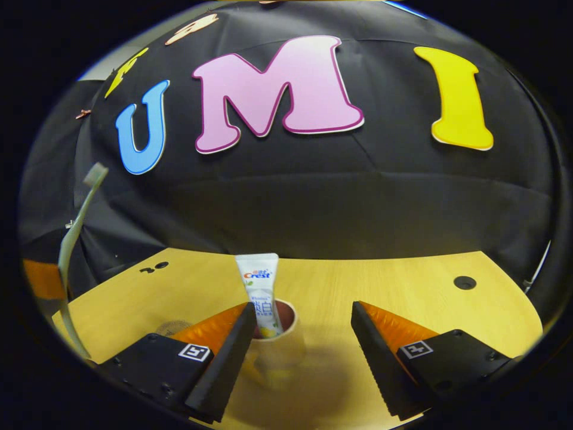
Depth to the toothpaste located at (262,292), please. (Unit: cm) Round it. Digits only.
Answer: 18
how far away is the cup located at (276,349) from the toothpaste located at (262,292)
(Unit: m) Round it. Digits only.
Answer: 0.07
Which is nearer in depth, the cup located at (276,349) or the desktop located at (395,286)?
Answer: cup
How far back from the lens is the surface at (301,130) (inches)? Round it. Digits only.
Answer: 13
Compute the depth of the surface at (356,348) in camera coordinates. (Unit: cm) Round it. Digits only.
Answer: 18
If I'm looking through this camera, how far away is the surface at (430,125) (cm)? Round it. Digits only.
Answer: 26
